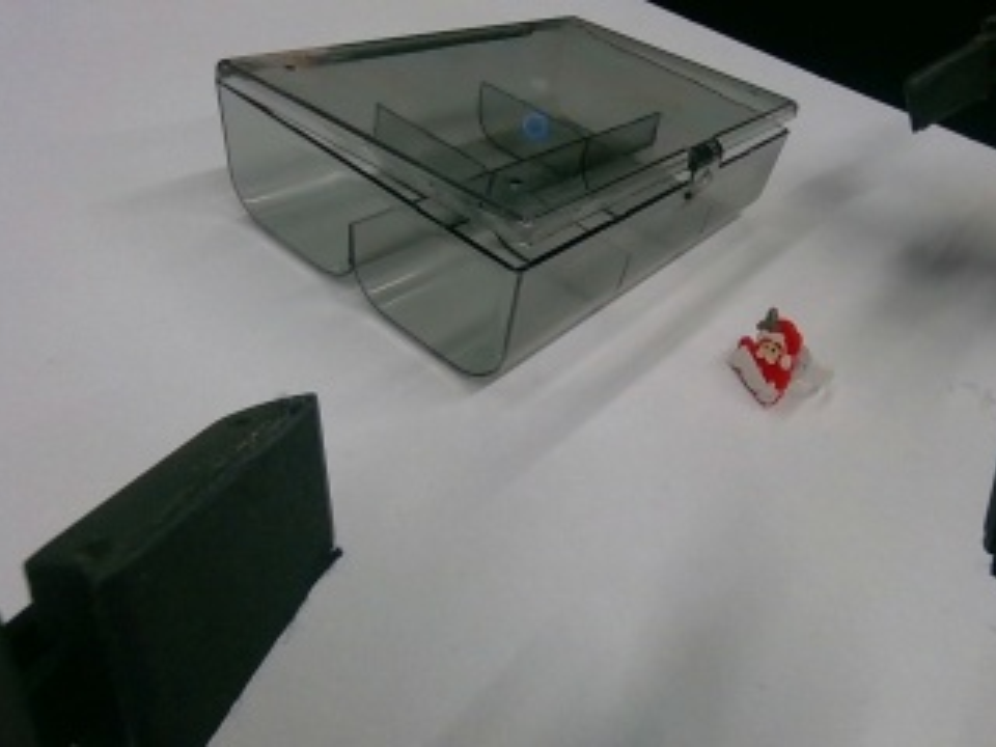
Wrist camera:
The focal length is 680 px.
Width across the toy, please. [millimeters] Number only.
24
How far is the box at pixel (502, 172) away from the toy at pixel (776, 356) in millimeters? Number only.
116
